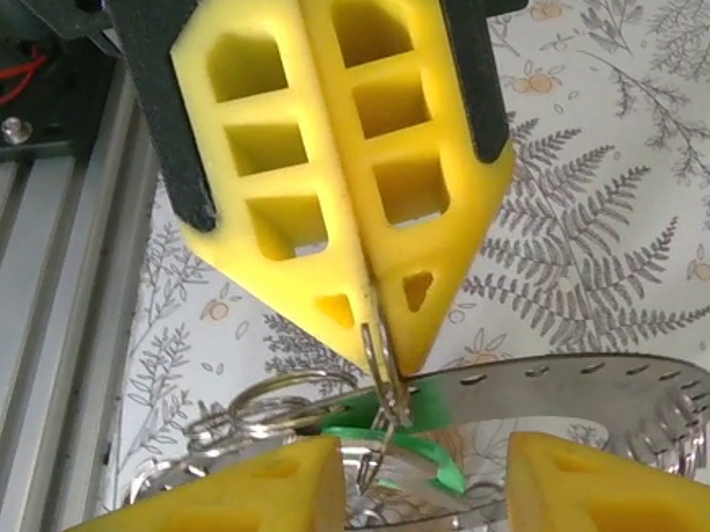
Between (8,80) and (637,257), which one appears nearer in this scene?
(637,257)

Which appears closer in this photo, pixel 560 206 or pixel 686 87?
pixel 560 206

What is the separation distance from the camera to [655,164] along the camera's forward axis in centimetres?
28.1

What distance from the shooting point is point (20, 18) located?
339 millimetres

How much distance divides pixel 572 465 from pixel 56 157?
324 millimetres

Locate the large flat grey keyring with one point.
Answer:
[593, 392]

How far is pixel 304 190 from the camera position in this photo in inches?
3.65

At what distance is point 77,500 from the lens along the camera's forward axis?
25.6 cm

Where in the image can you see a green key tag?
(417, 446)

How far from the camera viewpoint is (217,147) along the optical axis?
0.304 ft

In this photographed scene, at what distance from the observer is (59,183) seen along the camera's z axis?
0.327 meters

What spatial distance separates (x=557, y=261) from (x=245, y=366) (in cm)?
13.5

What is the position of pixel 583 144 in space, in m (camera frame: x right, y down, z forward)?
(0.109, -0.058, 0.292)

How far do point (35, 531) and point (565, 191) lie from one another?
0.823ft

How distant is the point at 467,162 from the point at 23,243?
0.909ft

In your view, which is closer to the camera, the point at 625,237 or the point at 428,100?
the point at 428,100

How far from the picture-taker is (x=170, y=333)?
27.5cm

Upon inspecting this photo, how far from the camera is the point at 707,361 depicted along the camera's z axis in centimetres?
23.3

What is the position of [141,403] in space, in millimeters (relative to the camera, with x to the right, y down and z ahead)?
(-83, 53, 262)
